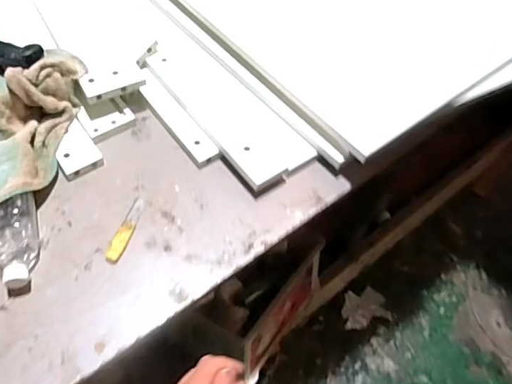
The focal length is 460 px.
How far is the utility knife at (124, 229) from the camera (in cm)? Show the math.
Opposite edges: (143, 202), (107, 262)
Physical size parallel to the image plane ≈ 9.9 cm
Size in the image = √((143 - 107)² + (262 - 202)²) = 70 px
Depth = focal length · physical size / size in the image = 460 · 9.9 / 70 = 65.1 cm
